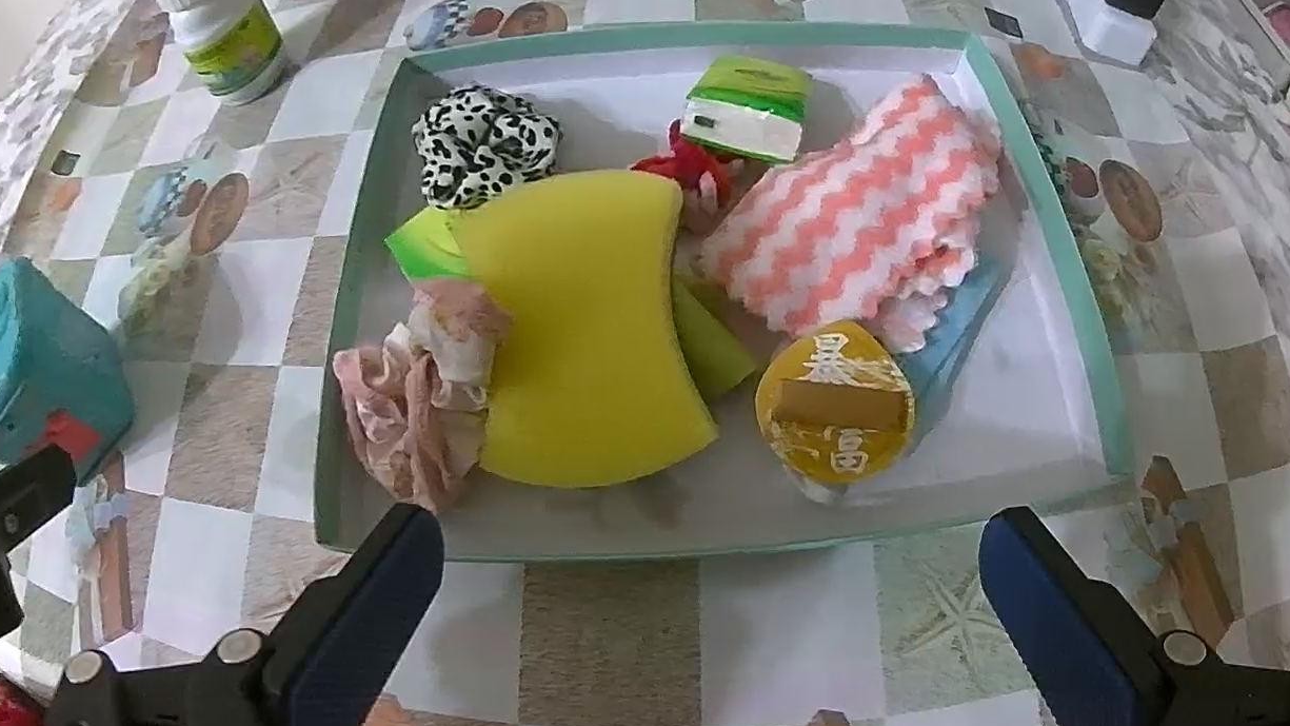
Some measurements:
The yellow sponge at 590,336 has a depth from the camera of 7.6 inches.
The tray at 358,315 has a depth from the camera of 9.2 inches.
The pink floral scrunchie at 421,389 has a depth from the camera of 7.5 inches.
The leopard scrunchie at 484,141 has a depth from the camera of 9.3 inches.
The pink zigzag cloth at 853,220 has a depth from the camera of 8.4 inches.
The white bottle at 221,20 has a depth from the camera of 10.1 inches.
